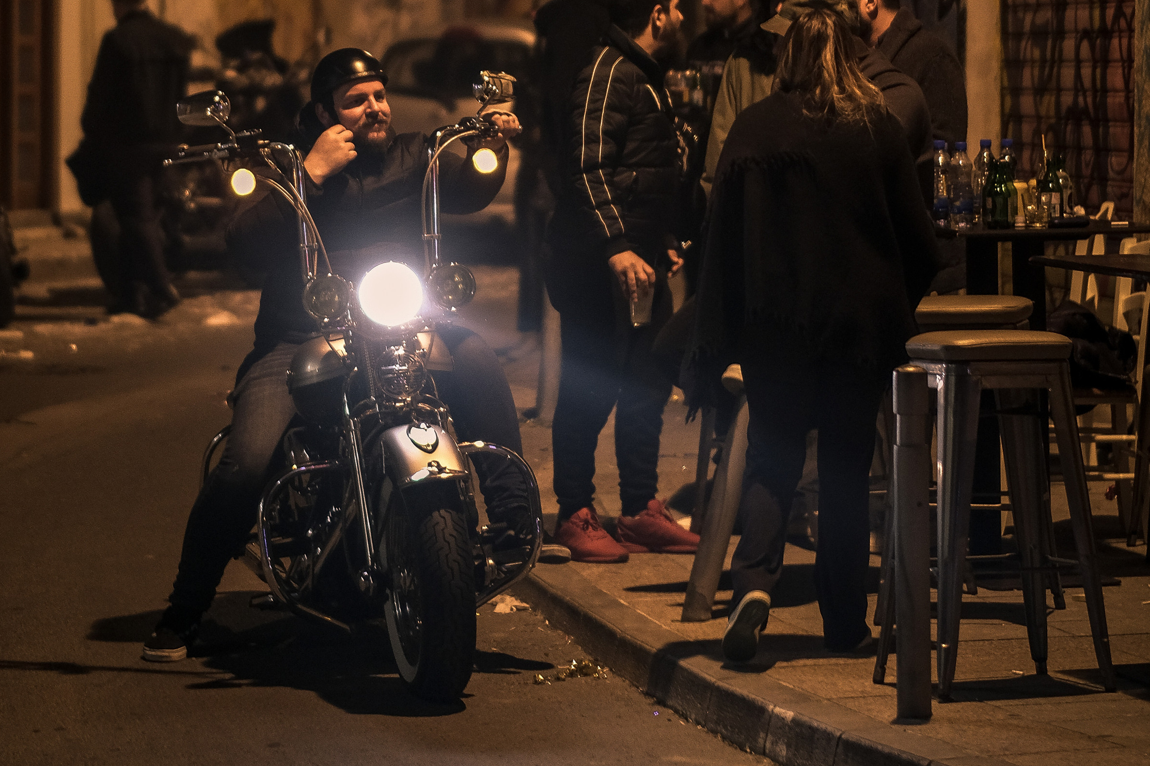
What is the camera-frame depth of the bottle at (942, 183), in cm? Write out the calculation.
Opposite edges: (942, 139), (941, 229)
True span across the view ≈ 24.2 cm
Span in the image = √((942 - 941)² + (229 - 139)²) = 90 px
Focal length ≈ 4620 px
Depth = focal length · true span / span in the image = 4620 · 24.2 / 90 = 1242.3 cm
